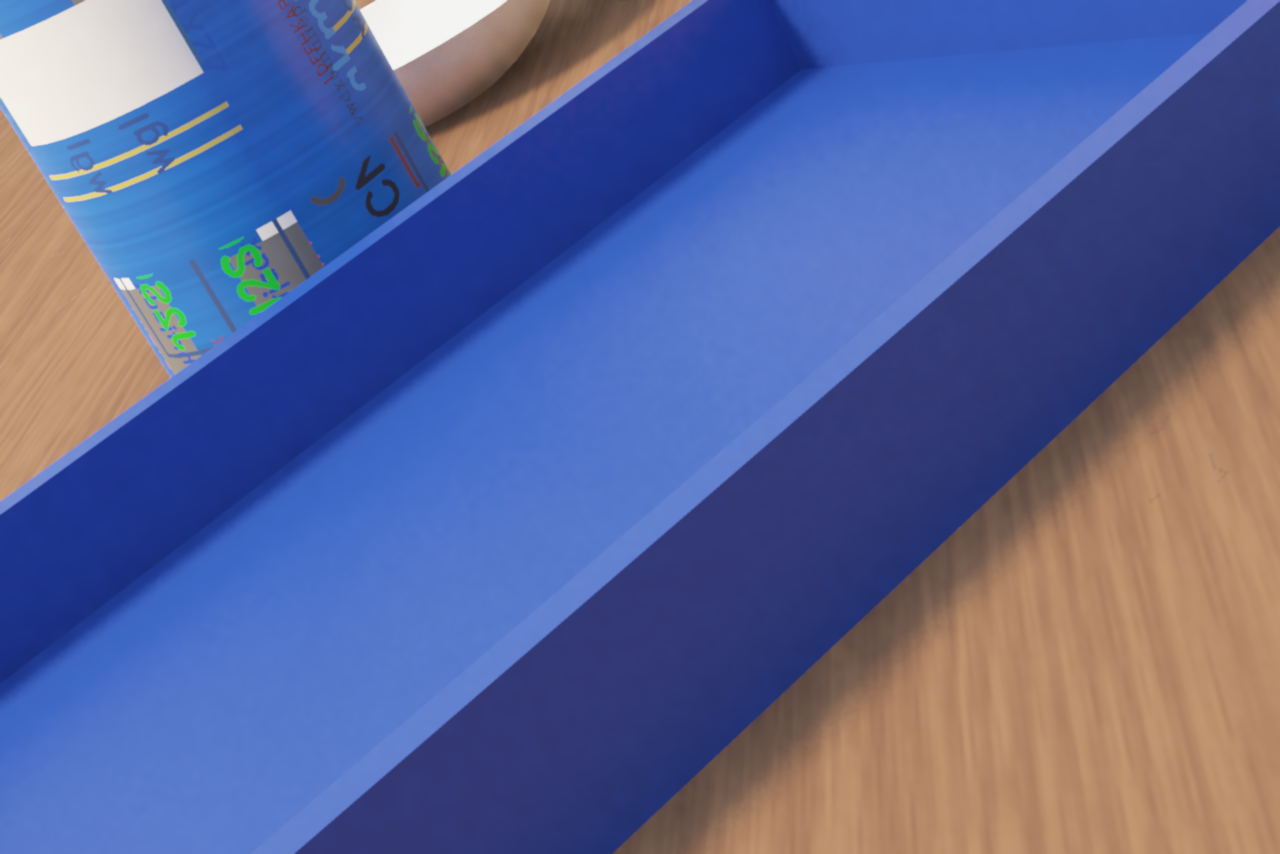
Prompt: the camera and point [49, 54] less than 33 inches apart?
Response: Yes

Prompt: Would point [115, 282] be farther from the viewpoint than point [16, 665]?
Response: Yes

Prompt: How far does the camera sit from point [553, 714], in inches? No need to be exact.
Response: 11

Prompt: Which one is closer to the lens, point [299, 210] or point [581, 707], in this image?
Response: point [581, 707]

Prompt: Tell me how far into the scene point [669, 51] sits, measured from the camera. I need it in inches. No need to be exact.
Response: 19

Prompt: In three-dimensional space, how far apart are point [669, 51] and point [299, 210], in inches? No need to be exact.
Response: 3

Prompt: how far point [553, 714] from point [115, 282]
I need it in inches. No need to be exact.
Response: 10

